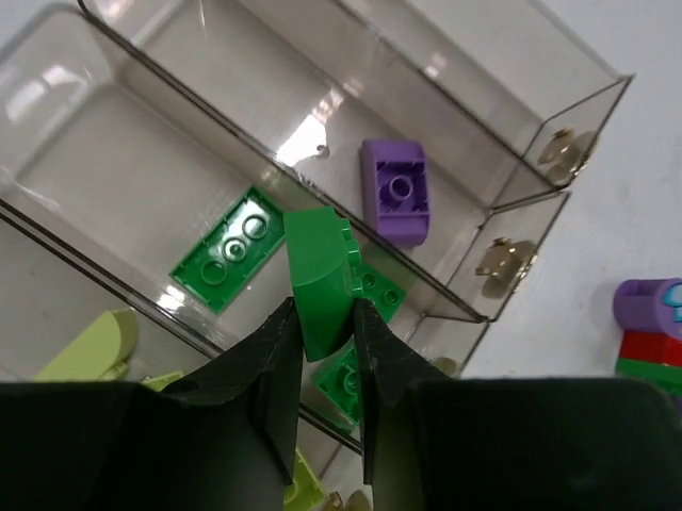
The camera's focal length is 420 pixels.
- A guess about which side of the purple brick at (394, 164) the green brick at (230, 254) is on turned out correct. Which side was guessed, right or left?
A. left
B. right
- A
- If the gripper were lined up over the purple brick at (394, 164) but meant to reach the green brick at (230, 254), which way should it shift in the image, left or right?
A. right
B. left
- B
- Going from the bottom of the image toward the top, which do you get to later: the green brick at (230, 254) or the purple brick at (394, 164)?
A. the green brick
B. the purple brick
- B
